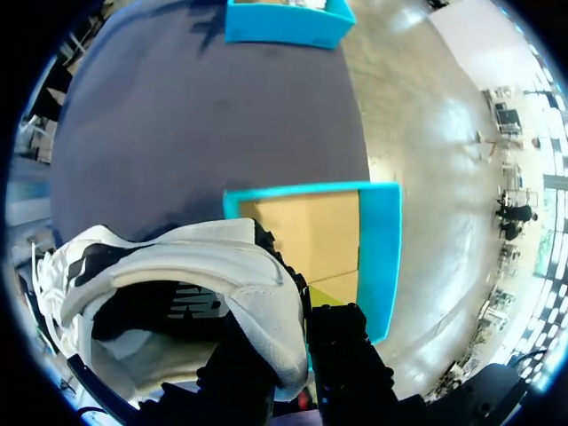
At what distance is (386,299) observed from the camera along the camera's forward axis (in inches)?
13.92

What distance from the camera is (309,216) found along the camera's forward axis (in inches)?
15.74

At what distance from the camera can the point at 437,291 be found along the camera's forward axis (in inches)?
78.03

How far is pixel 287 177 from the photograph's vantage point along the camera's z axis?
38.0 cm

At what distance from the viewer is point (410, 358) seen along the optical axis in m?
2.168

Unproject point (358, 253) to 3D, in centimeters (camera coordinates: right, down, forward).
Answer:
(15.9, 8.9, 45.0)

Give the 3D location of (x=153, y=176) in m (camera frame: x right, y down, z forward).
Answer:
(-0.291, -0.086, 0.294)

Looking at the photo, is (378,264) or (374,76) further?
(374,76)

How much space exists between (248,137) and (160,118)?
0.213m

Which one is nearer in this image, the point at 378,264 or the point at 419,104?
the point at 378,264

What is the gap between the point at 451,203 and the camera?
6.031ft

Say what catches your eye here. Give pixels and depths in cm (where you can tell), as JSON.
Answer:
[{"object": "shoebox", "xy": [382, 240], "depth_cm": 36.1}, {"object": "shoe", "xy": [177, 275]}]

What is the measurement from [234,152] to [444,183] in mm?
2408

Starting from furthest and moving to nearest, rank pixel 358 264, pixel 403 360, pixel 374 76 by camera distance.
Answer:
1. pixel 403 360
2. pixel 374 76
3. pixel 358 264

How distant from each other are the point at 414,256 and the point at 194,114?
6.808 feet

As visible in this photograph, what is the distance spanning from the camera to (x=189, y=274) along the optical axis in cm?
6.8

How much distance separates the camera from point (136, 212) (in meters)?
0.288

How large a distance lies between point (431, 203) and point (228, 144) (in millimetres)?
2114
